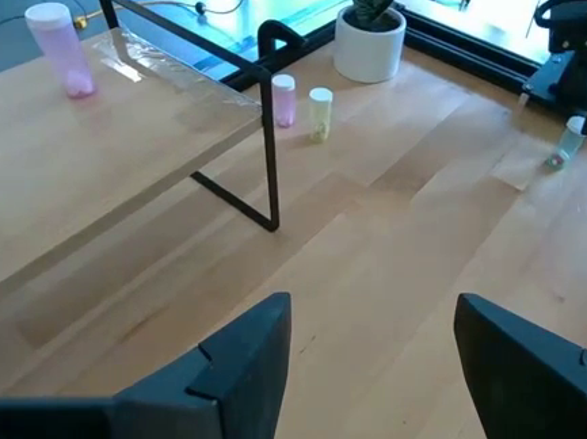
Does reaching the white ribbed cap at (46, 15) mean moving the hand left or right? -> Horizontally, the white ribbed cap at (46, 15) is offset from the gripper to the left.
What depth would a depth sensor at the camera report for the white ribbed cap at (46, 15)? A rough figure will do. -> From the look of it, the white ribbed cap at (46, 15) is 298 millimetres from the camera.
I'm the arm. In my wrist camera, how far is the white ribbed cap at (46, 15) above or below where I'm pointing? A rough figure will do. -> Aligning the fingers with the white ribbed cap at (46, 15), as seen in the wrist camera, takes a vertical move of 101 millimetres up.
